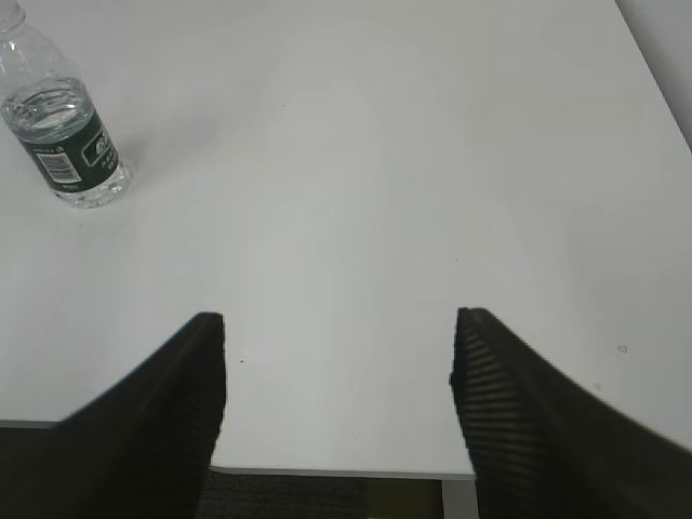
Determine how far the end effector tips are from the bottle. around 34.7 cm
